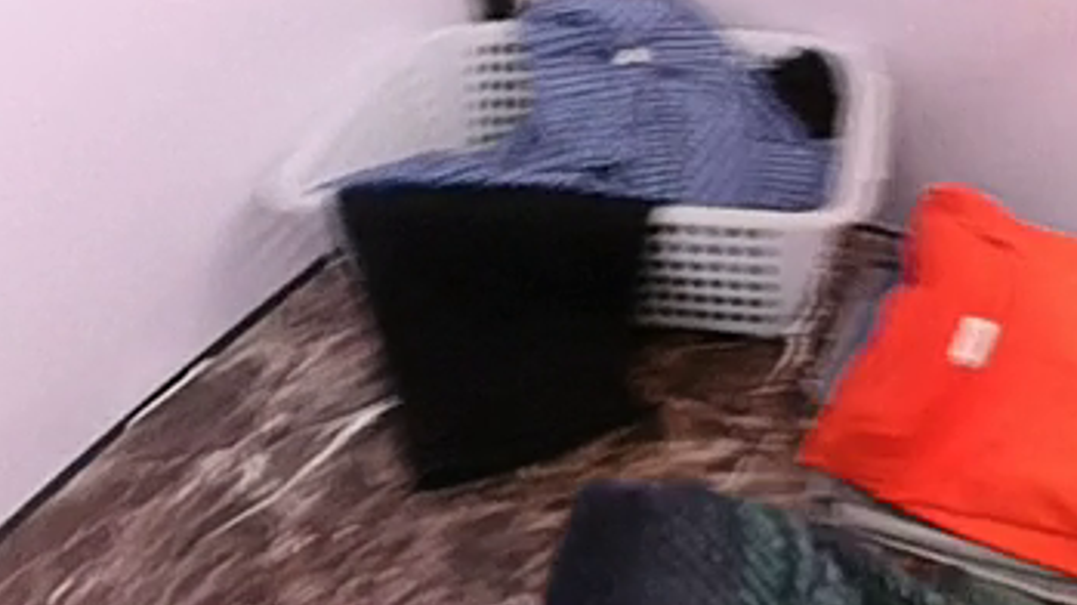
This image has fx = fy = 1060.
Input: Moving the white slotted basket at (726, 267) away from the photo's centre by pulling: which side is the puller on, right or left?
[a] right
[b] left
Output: a
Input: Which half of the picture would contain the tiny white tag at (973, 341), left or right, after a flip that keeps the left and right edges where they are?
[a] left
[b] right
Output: b
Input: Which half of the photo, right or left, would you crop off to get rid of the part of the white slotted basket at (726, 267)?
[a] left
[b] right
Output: b
